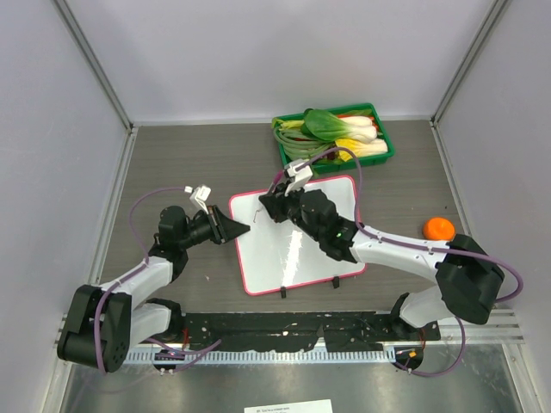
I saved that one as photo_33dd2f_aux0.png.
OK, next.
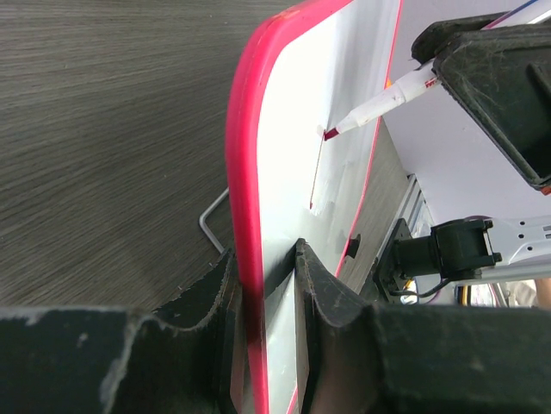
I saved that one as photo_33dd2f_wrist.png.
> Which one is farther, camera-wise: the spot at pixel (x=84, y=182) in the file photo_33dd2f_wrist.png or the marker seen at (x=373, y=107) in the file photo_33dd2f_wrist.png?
the spot at pixel (x=84, y=182) in the file photo_33dd2f_wrist.png
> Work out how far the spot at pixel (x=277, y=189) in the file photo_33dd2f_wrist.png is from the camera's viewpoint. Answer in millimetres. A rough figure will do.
103mm
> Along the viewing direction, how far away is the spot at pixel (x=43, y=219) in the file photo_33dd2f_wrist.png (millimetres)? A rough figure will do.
189mm
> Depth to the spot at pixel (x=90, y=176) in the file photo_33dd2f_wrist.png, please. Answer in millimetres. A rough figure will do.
215mm
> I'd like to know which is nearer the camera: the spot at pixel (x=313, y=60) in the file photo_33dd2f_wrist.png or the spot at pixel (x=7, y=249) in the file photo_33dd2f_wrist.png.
the spot at pixel (x=313, y=60) in the file photo_33dd2f_wrist.png
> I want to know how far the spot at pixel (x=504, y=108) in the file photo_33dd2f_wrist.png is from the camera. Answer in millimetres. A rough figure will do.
135mm
